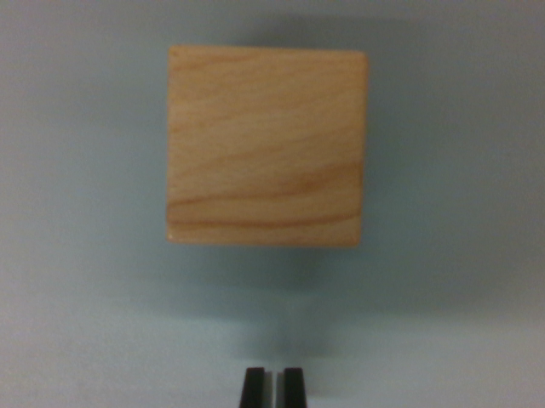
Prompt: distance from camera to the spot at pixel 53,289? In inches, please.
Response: 6.3 inches, roughly.

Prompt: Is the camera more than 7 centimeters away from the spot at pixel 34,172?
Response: Yes

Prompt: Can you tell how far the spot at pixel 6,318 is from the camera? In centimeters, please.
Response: The camera is 15.9 centimeters from the spot at pixel 6,318.

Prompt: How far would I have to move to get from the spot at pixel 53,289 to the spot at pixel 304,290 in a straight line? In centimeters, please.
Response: The distance is about 7.6 centimeters.

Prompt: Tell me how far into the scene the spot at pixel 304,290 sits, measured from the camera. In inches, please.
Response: Depth: 6.4 inches.

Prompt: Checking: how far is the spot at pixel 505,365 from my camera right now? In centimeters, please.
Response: Looks like 16.8 centimeters.

